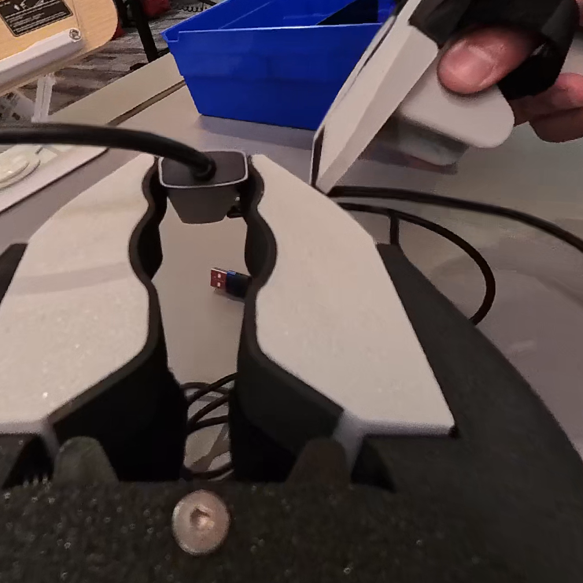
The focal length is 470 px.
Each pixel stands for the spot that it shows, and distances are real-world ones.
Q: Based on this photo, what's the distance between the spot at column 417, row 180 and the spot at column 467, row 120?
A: 0.172 m
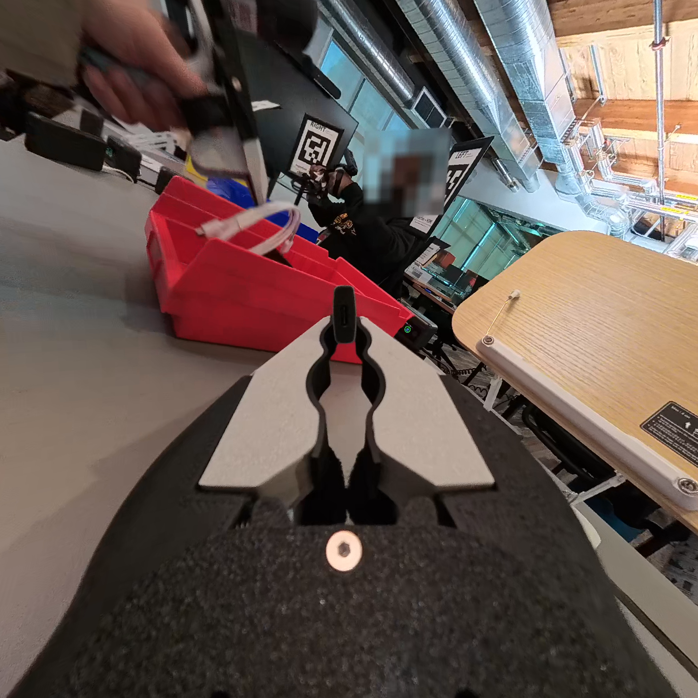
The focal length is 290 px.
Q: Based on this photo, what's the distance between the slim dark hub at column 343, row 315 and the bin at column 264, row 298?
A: 0.179 m
